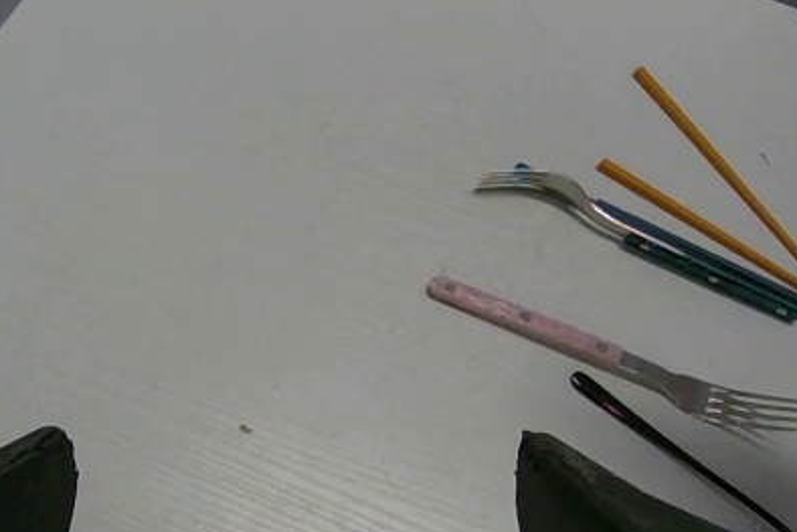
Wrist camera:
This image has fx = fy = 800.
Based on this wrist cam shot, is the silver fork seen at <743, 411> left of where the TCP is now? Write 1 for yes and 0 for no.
0
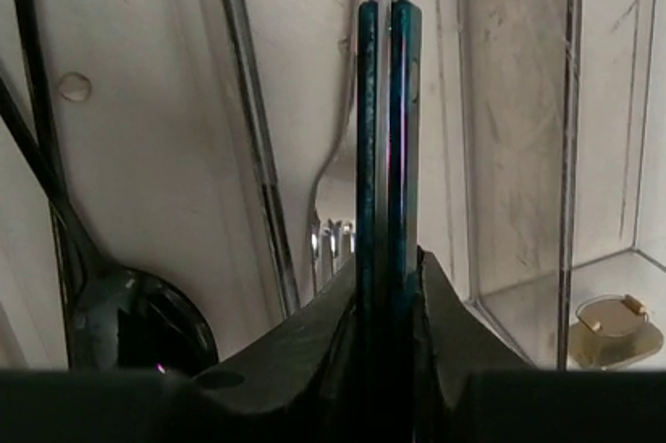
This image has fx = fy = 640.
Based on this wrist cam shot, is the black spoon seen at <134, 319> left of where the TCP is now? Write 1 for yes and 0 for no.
1
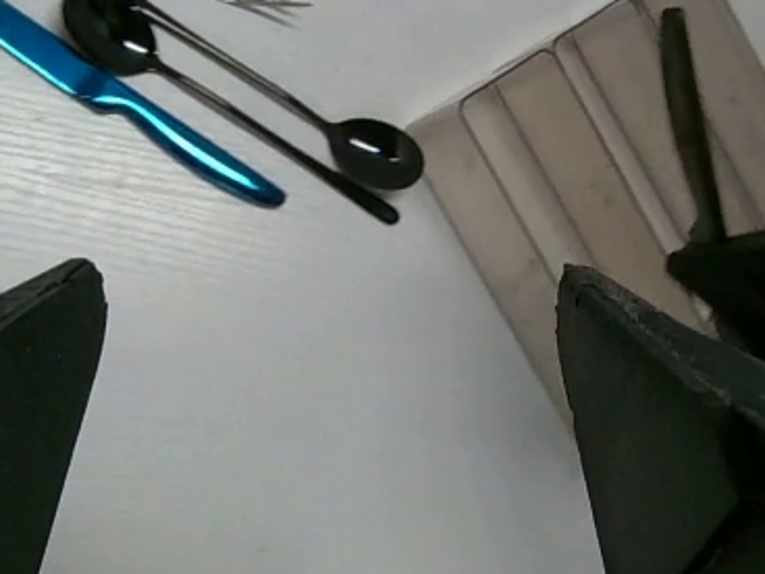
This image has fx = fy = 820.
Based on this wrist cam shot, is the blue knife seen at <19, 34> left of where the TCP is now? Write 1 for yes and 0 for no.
1
